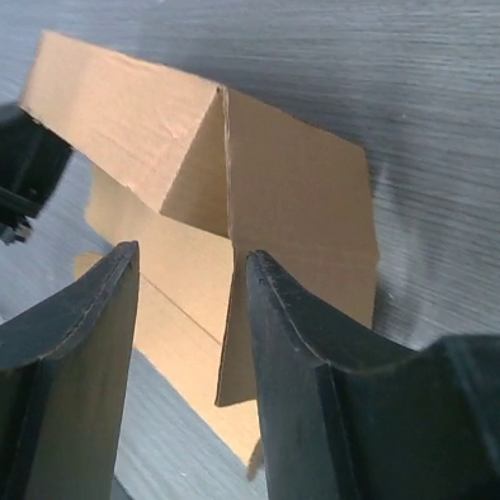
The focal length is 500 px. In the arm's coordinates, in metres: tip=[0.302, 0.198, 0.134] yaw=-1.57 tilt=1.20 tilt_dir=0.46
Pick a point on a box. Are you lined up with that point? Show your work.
Box: pixel (207, 175)
Spot straight below the gripper: (324, 255)
Gap right in the image: about -0.013 m
Gap up in the image: about 0.027 m
Image right, in the arm's axes = (cos(yaw), sin(yaw)) = (cos(-1.57), sin(-1.57)) = (0.001, -1.000)
Image up, in the arm's axes = (-sin(yaw), cos(yaw)) = (1.000, 0.001)
Move = gap right * image right + gap up * image up = -0.013 * (0.001, -1.000) + 0.027 * (1.000, 0.001) = (0.027, 0.013) m
Target = tip + move = (0.302, 0.198) + (0.027, 0.013) = (0.329, 0.211) m
Distance to move = sqrt(0.027^2 + 0.013^2) = 0.030 m
Lined up (within 0.02 m)? 0.030 >= 0.02, so no
